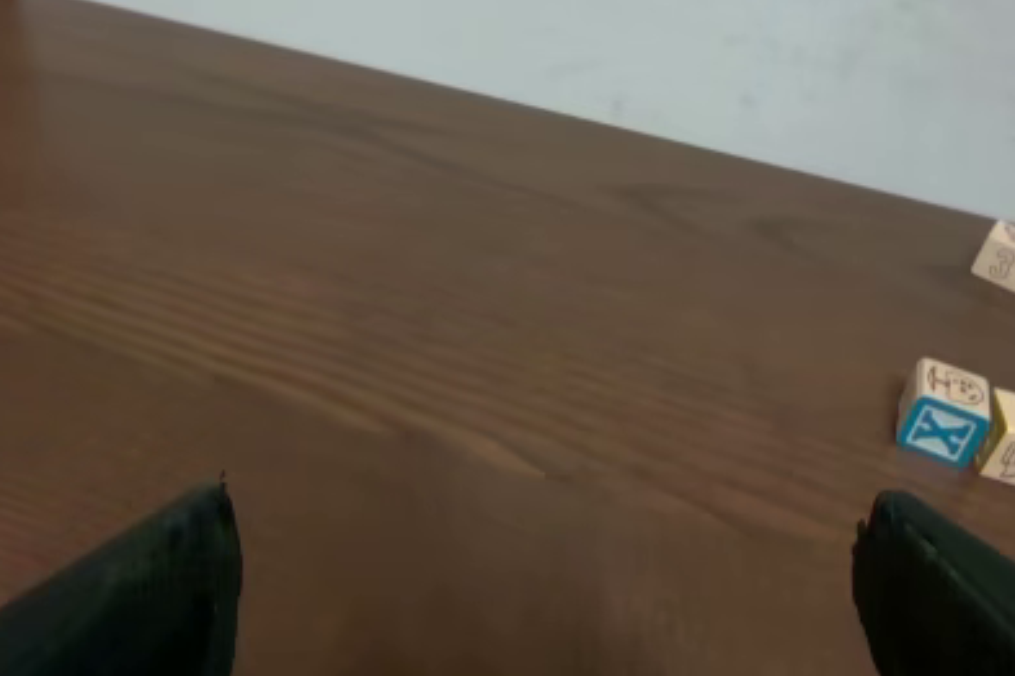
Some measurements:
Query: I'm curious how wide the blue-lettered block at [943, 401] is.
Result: Approximately 0.035 m
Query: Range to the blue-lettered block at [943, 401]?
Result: Approximately 0.357 m
